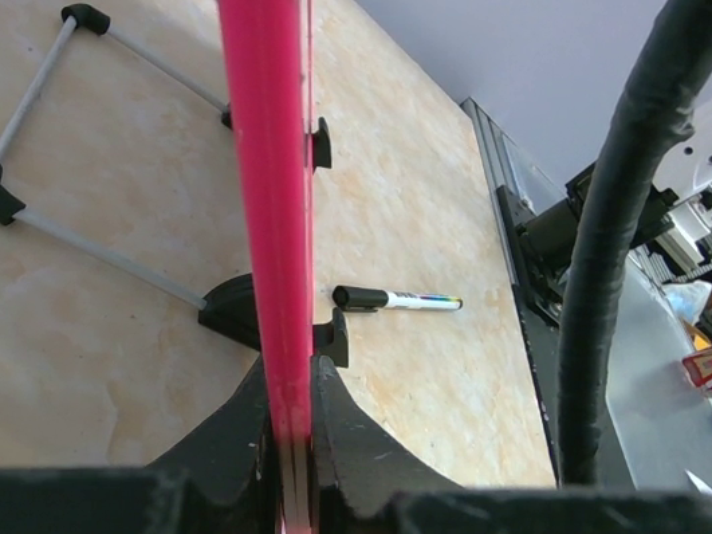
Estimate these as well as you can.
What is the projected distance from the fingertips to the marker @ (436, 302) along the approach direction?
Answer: 17 centimetres
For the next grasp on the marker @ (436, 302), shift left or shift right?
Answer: Right
